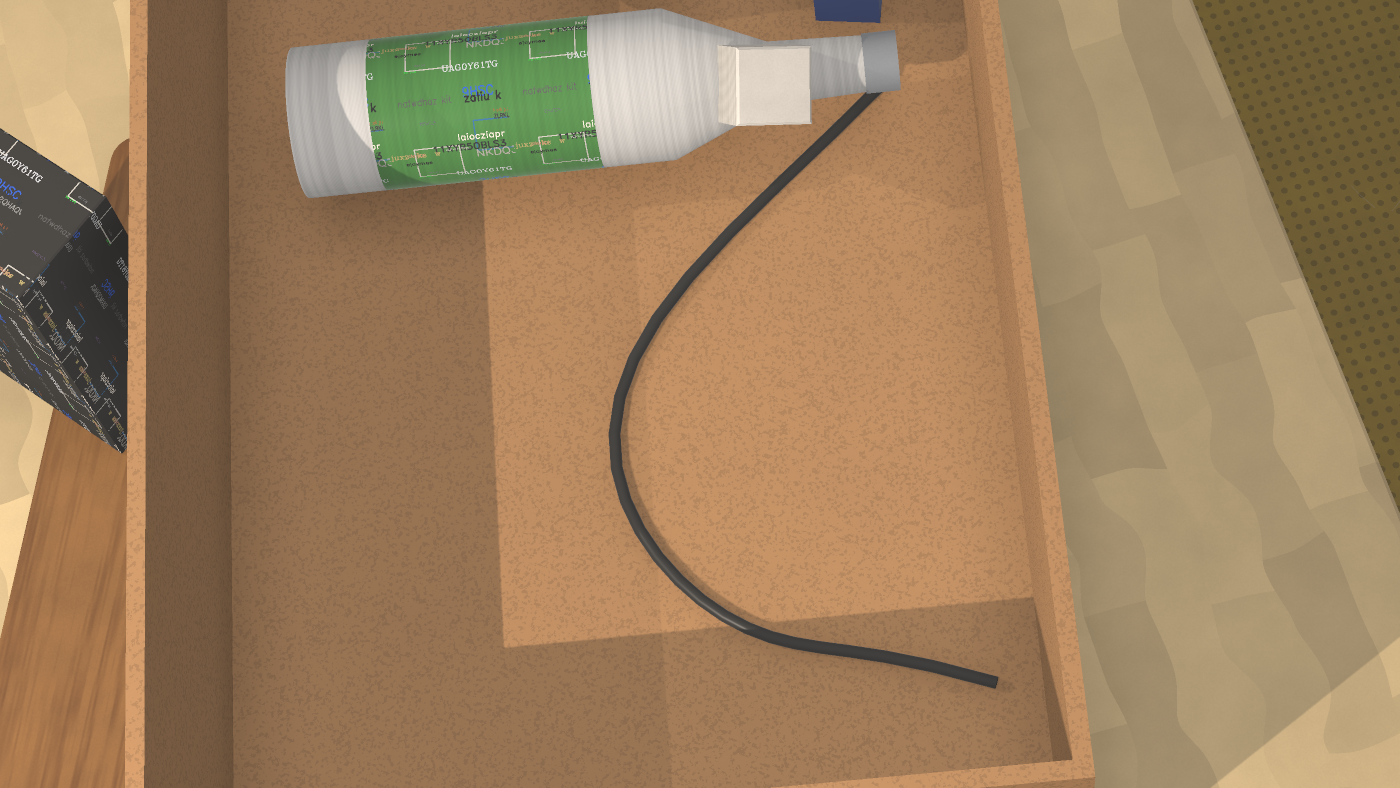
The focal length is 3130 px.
sensor-to-bottle at pixel (530,98) distance: 1.53 m
Euclidean the surface at (269,351)–the bottle at pixel (530,98): 0.18 m
depth of the surface at (269,351): 1.57 m
camera range to the cube at pixel (764,84): 1.51 m
camera-to-surface at (103,71) distance: 1.65 m
the surface at (791,716) depth: 1.47 m
the cube at pixel (764,84) ↔ the surface at (631,618) distance: 0.26 m
